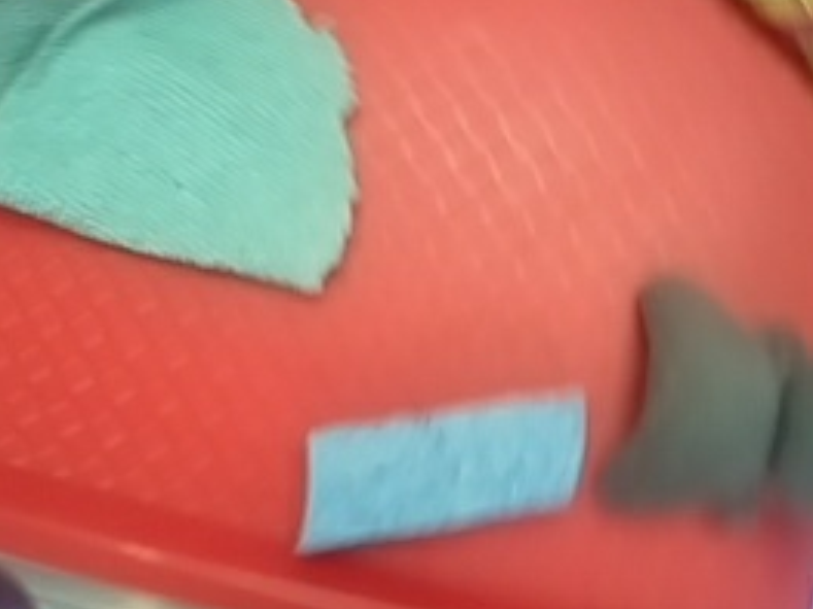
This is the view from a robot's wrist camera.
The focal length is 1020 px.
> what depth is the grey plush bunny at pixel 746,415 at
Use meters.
0.23
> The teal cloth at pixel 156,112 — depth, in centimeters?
25
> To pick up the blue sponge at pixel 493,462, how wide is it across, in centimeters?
3
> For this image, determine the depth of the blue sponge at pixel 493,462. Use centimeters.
24
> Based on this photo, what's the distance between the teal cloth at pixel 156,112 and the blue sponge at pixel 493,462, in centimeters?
12
